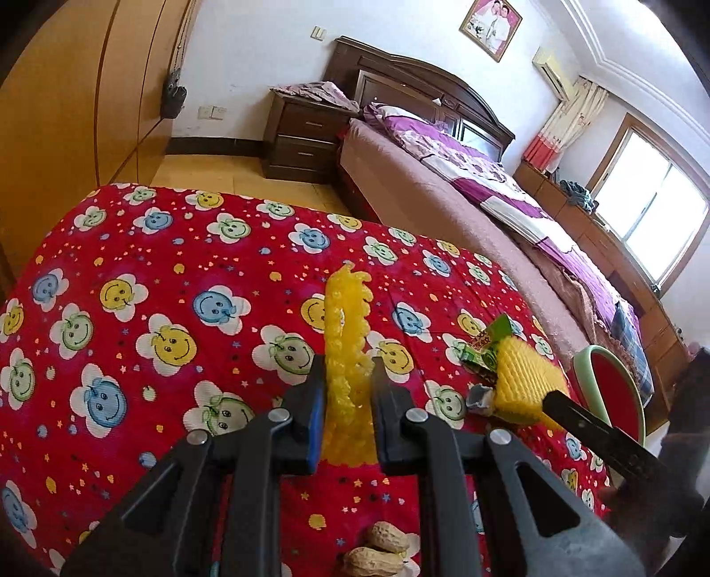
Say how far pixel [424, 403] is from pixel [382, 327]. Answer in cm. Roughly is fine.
6 cm
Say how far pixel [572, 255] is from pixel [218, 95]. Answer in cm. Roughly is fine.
227 cm
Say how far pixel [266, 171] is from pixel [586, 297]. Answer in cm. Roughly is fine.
166 cm
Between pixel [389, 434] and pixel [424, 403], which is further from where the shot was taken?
pixel [424, 403]
